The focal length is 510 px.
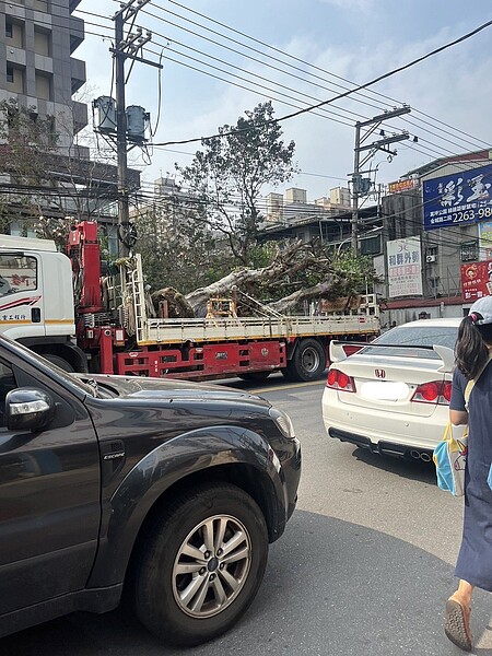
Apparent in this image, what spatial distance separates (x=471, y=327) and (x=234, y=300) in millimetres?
10199

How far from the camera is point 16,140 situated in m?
18.9

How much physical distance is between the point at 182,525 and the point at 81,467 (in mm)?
572

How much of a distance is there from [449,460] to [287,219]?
128 feet

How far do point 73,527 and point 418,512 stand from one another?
2.91m

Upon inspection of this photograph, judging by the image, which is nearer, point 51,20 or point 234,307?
point 234,307

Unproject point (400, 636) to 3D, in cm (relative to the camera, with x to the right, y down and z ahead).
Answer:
(76, 152, 251)

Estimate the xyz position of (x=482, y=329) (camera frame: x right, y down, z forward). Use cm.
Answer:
(112, 1, 242)

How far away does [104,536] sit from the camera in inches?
85.9

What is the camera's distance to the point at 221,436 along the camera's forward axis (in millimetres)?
2551

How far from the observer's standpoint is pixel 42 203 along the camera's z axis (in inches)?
898

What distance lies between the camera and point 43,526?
2.02 meters

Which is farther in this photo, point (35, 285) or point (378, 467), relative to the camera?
point (35, 285)

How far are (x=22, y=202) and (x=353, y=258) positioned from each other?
13578 mm

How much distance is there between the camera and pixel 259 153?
25500mm

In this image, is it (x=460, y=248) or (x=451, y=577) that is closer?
(x=451, y=577)

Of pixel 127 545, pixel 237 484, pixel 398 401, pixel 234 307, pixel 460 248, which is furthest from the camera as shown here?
pixel 460 248

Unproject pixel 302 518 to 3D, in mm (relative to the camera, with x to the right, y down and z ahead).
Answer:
(438, 1485, 3980)

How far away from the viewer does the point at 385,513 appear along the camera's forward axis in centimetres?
403

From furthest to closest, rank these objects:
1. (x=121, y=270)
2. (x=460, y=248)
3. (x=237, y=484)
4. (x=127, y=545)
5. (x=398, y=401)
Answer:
(x=460, y=248), (x=121, y=270), (x=398, y=401), (x=237, y=484), (x=127, y=545)

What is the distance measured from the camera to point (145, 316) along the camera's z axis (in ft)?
31.7

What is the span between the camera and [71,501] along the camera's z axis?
209 cm

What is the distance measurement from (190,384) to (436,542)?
2.02 meters
